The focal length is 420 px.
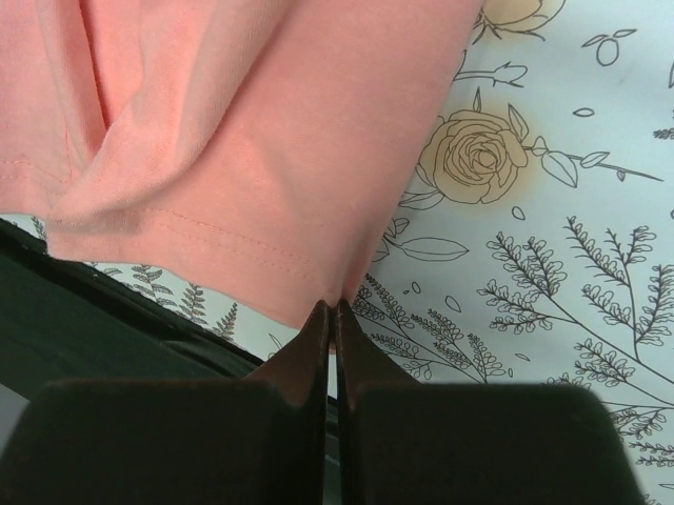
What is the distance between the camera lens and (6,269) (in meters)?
0.22

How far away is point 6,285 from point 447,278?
0.24 m

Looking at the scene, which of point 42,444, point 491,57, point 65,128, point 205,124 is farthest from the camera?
point 65,128

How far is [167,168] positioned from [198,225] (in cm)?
2.7

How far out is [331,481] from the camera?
83 millimetres

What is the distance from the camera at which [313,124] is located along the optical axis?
0.12m

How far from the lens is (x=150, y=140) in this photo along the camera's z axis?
0.13 m

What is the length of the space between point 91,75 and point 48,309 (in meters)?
0.14

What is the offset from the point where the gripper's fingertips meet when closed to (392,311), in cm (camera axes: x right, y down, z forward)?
(2.1, 0.0, -0.3)

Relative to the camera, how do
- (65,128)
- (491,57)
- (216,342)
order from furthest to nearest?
(216,342) → (65,128) → (491,57)

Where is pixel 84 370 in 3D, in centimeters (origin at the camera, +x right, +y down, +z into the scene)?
(-14.5, 6.6, 23.6)

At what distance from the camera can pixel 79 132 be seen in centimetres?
14.1

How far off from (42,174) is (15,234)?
6.4 cm

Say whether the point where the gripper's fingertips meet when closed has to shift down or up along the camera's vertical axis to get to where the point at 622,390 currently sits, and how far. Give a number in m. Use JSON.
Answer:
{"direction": "down", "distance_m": 0.023}

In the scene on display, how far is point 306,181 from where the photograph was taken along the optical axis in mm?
132

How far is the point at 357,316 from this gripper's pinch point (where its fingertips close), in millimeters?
10

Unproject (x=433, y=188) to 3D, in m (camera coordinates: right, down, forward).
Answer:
(0.028, -0.020, 0.122)

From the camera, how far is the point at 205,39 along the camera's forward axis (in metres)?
0.11

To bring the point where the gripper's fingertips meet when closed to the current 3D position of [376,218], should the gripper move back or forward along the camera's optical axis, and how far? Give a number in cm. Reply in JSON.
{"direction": "back", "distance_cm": 1.8}

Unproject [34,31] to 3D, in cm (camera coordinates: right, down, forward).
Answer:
(-10.3, -7.7, 13.9)

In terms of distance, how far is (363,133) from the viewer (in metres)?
0.12

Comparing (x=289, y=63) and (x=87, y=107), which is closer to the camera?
(x=289, y=63)

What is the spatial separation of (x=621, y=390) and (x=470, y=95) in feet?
0.34

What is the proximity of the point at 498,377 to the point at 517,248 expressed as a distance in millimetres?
49

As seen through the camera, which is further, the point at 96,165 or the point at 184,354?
the point at 184,354

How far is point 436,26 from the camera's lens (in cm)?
10.2

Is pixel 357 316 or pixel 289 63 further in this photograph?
pixel 357 316
